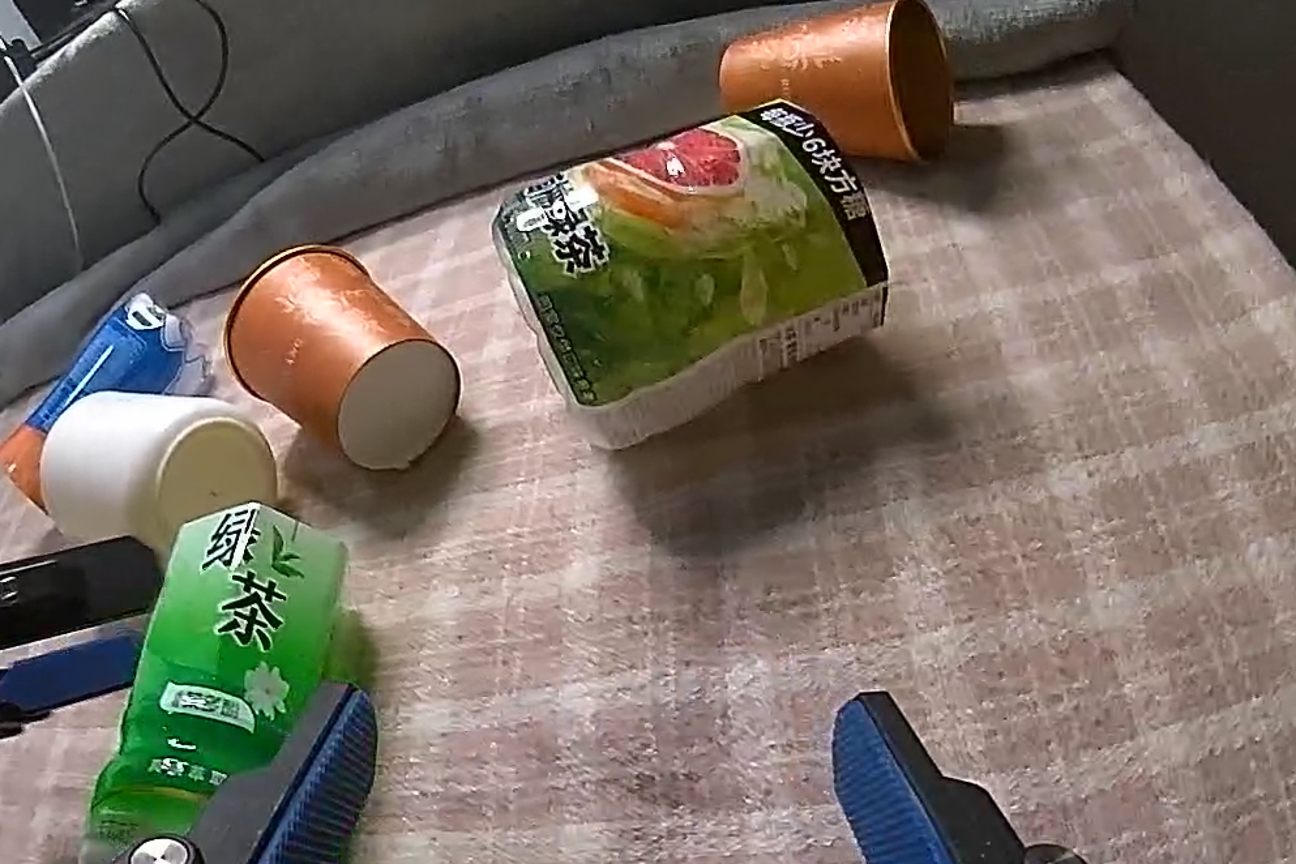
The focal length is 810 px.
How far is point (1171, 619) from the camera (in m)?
0.157
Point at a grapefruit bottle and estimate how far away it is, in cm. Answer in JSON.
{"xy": [697, 269], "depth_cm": 19.8}
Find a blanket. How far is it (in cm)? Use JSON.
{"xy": [1051, 504], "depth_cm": 18.8}
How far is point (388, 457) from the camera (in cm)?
28.2
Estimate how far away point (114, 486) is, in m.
0.251
